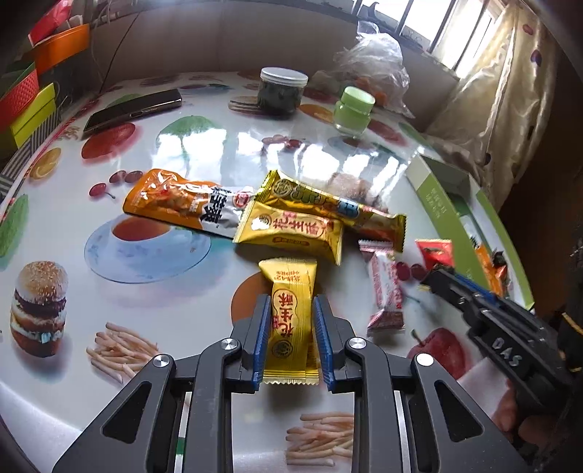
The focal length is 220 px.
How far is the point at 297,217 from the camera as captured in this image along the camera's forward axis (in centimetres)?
15.8

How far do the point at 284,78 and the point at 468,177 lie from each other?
0.333 metres

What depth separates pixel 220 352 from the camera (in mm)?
70

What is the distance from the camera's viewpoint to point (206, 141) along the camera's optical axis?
217mm

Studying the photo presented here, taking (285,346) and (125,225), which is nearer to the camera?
(285,346)

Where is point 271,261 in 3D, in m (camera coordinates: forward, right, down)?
(0.144, -0.012, 0.011)

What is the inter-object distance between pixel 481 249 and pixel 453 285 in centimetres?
12.8

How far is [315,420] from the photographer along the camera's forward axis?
10.5 cm

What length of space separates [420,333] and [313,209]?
0.443 ft

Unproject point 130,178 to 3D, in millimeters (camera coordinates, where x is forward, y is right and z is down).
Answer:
(169, -153, -63)

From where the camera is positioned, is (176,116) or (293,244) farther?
(176,116)

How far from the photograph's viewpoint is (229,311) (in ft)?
0.432

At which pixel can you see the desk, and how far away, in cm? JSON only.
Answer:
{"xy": [153, 302], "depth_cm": 12.1}

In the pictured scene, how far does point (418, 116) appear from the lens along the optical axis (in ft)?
1.890

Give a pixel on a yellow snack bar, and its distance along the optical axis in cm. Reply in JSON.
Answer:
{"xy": [292, 320], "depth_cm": 11.1}

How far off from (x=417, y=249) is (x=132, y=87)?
57.8 centimetres

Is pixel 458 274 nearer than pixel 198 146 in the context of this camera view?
Yes

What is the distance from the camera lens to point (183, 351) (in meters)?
0.112

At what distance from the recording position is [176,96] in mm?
257
